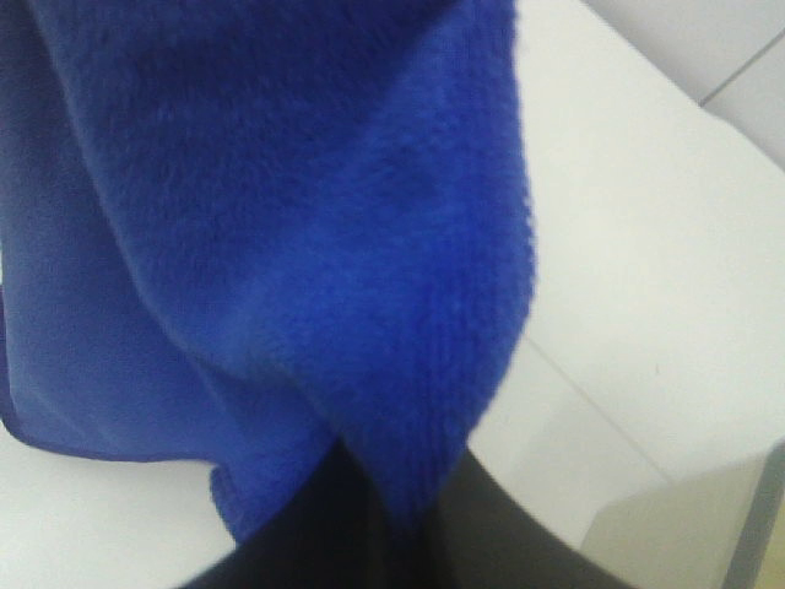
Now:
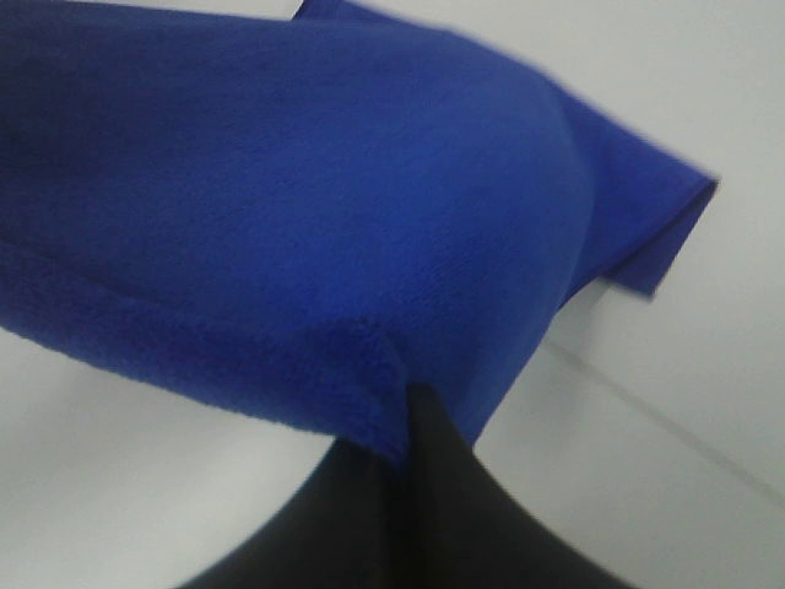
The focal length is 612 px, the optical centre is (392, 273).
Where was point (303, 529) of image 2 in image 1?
on the gripper
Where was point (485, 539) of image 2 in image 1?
on the gripper
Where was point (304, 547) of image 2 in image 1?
on the gripper
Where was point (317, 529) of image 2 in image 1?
on the gripper
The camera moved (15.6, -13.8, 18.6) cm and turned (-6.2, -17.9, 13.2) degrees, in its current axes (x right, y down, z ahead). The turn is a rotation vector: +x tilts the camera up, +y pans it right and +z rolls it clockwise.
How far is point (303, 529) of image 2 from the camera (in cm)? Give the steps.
Match in image 1: it moves with the camera, so can't triangulate
Depth by eye ≈ 7.1 cm
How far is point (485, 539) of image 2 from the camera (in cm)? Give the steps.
Match in image 1: it moves with the camera, so can't triangulate
Depth by eye ≈ 6.9 cm
